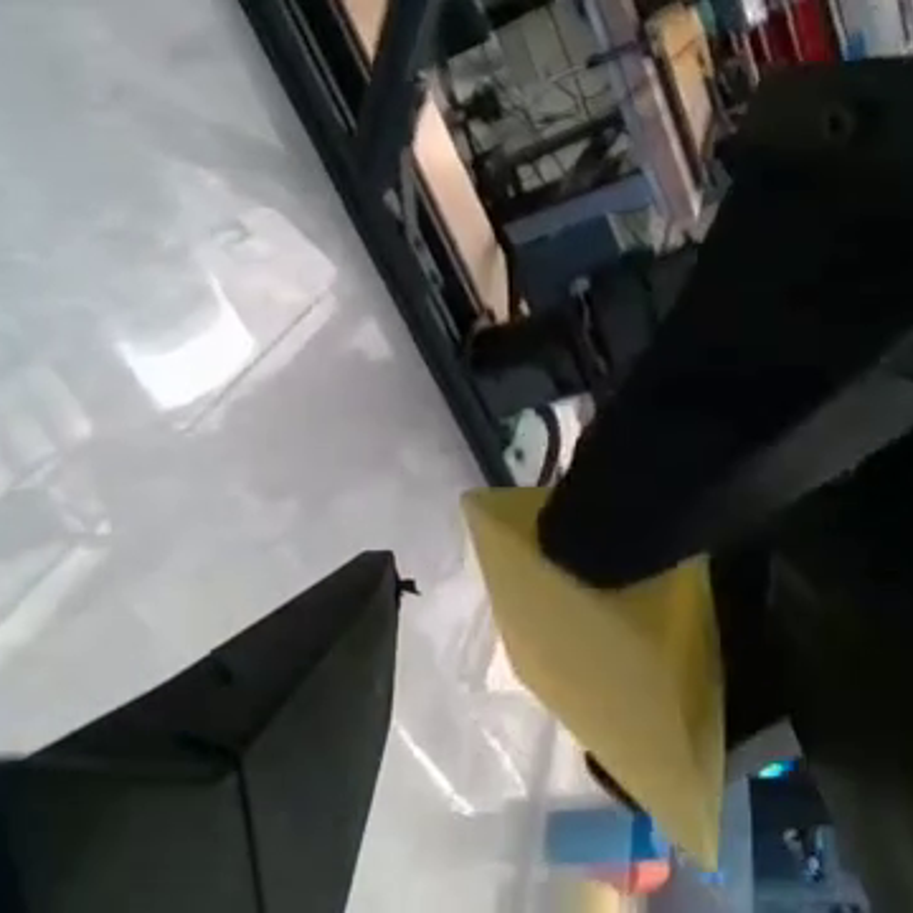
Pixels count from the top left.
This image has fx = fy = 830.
The side offset from the fingertips to the yellow block seen at (x=615, y=647) works out to 0.4 centimeters right.
